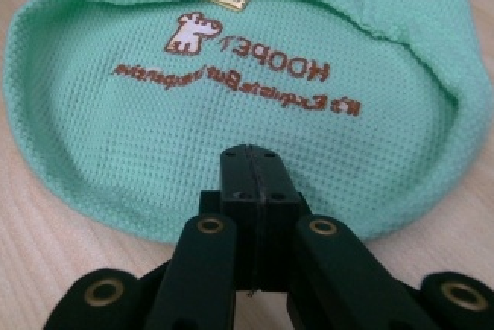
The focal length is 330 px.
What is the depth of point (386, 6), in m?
0.14
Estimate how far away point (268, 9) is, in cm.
14.2
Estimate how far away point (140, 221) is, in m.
0.09
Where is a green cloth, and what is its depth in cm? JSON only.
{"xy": [333, 75], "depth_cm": 12.7}
